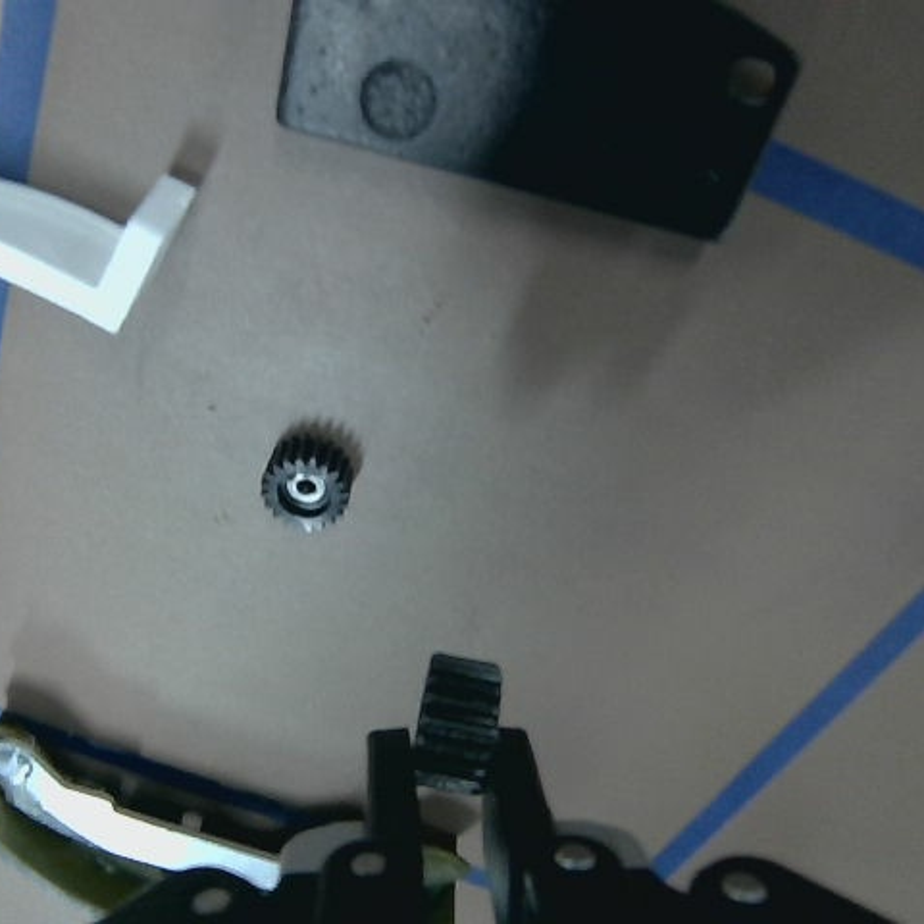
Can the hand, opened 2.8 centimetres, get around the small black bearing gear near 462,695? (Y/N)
Y
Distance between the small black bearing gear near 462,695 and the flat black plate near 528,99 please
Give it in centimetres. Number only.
10.3
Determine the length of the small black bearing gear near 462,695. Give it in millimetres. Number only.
22
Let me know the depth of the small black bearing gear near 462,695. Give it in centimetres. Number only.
15.1
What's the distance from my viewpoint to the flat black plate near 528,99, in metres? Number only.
0.154
